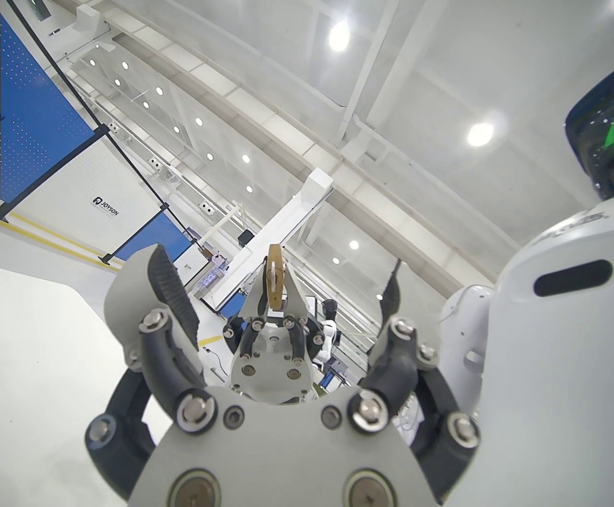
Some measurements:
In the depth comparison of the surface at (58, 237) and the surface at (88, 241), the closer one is the surface at (58, 237).
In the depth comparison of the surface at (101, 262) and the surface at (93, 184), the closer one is the surface at (93, 184).
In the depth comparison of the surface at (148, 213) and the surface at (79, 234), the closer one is the surface at (79, 234).
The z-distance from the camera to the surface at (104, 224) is 2.68 m.
